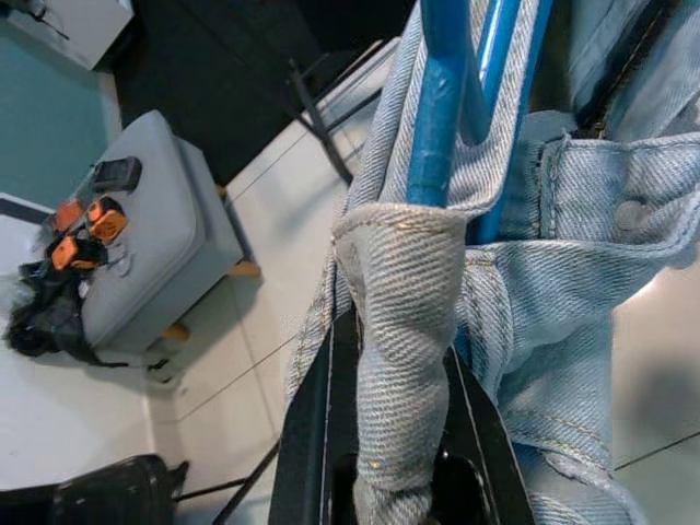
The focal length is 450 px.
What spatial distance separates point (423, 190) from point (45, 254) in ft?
4.244

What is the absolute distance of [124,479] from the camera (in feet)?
2.729

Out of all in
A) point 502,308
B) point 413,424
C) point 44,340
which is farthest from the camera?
point 44,340

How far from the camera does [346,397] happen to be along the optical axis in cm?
7.1

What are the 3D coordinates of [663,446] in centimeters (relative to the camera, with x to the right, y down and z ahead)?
(50.6, 30.2, 72.3)

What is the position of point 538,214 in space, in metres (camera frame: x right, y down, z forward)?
(0.049, -0.012, 0.117)

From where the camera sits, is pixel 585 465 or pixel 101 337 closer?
pixel 585 465

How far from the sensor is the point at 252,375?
112.4 centimetres

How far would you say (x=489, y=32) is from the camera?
0.101 metres

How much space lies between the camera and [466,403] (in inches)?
2.89

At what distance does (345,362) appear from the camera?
0.255 ft

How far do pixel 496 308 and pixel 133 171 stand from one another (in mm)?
1113

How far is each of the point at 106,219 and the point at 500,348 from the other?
1.076 meters

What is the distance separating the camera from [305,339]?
4.32 inches

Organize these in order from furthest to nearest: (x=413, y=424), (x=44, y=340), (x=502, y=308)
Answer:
(x=44, y=340) > (x=502, y=308) > (x=413, y=424)

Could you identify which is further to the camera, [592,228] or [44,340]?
[44,340]

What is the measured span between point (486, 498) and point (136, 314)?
3.583 feet

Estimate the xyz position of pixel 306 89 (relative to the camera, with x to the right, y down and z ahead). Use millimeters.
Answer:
(-116, -433, 1117)

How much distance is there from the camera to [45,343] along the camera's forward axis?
1.007 m

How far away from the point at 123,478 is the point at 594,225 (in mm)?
967

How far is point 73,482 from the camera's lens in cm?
88.1

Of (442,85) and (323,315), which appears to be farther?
(323,315)

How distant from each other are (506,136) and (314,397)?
6.9 cm
